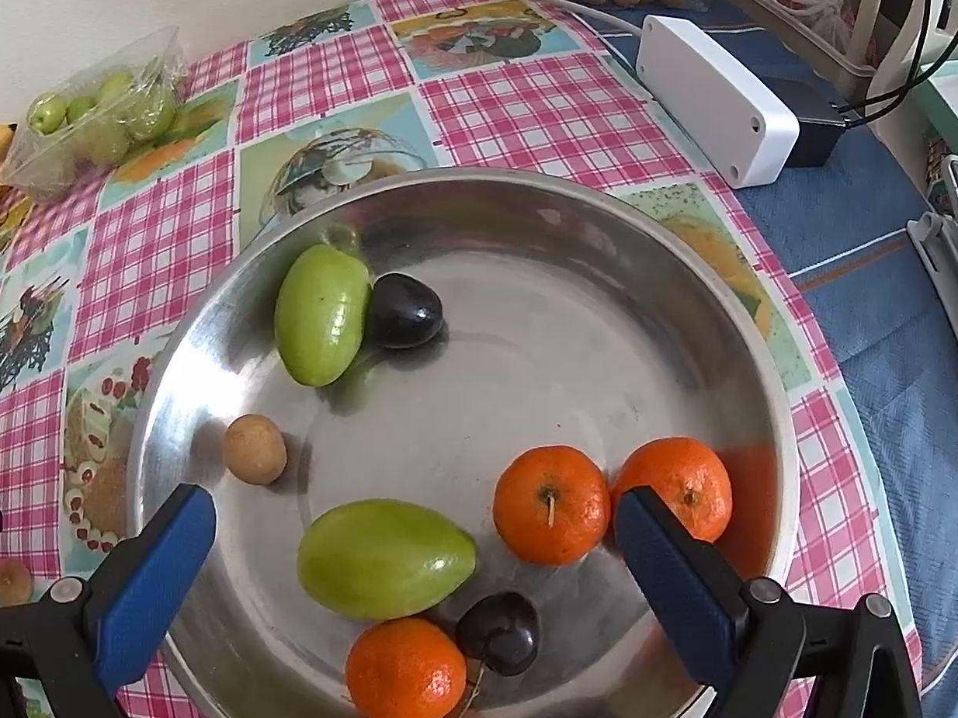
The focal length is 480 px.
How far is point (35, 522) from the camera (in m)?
0.189
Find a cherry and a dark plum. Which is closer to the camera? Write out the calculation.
Cherry: at (500, 632), depth ≈ 12.0 cm
Dark plum: at (407, 311), depth ≈ 17.4 cm
Compare the depths: 12.0 < 17.4
Closer to the camera: cherry
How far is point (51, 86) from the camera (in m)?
0.331
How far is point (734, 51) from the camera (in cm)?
24.5
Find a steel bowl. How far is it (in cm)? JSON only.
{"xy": [577, 209], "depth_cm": 16.8}
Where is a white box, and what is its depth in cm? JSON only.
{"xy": [717, 100], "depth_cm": 17.8}
